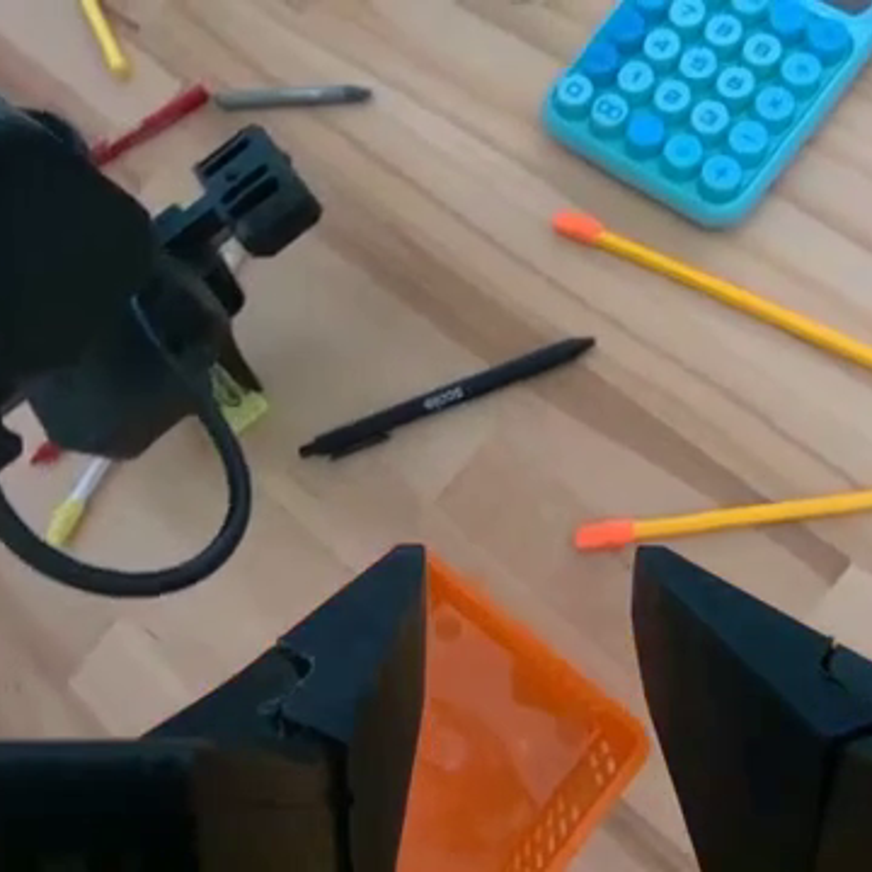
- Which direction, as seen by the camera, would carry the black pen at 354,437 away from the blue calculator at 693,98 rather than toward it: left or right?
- Left
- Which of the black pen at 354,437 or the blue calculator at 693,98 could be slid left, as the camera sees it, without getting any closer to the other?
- The black pen
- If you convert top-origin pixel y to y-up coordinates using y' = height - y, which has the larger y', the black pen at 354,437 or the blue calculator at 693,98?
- The blue calculator
